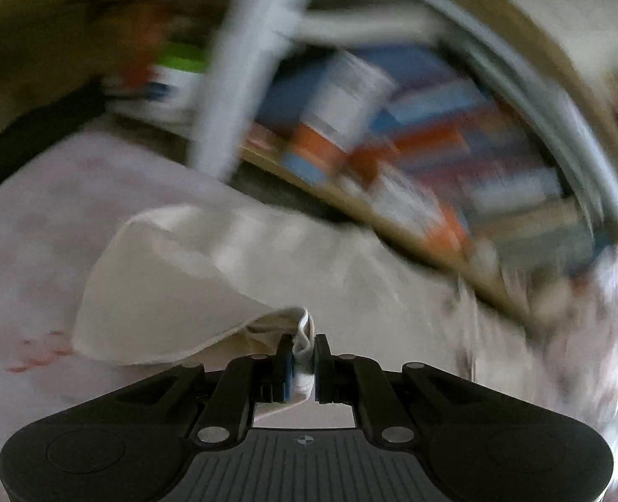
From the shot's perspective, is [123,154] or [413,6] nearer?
[413,6]

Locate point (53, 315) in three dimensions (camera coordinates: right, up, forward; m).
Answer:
(-0.180, -0.043, 0.165)

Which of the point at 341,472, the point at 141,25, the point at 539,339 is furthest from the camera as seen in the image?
the point at 539,339

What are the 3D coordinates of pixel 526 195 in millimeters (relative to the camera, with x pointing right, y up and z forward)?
(318, 85, 376)

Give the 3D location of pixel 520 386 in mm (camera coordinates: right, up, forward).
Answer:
(284, -176, 321)

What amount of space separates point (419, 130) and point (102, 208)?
35.7 cm

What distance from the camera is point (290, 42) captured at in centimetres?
28.5

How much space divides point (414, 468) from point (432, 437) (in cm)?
1.1

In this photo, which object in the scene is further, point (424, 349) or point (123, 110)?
point (123, 110)

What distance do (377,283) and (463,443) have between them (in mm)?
271

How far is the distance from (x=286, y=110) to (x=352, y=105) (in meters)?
0.11

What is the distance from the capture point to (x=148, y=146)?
1.043 feet

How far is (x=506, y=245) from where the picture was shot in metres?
0.42

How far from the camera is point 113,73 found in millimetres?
306

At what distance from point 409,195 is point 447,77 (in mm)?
154

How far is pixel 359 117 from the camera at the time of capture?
11.29 inches

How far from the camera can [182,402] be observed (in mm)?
69

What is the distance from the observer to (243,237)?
290mm

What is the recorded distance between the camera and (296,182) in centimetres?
34.7

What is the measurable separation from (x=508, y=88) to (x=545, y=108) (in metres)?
0.05

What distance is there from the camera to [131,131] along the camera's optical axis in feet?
1.07

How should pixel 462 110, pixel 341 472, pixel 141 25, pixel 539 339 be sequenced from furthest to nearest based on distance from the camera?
1. pixel 539 339
2. pixel 462 110
3. pixel 141 25
4. pixel 341 472
